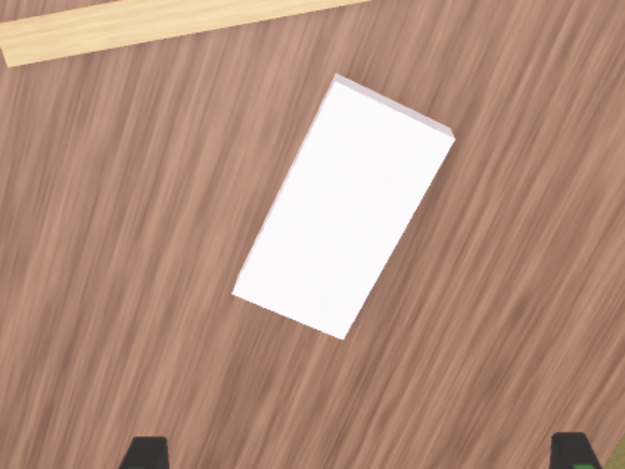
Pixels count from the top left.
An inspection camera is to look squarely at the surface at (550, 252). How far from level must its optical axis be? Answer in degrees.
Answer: 90°
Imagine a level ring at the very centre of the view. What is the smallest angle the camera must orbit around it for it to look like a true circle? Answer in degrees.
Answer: 25°
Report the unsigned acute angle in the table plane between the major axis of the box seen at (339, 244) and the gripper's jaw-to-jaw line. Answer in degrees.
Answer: 64°
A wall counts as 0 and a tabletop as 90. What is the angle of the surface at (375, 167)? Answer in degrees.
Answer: 90°
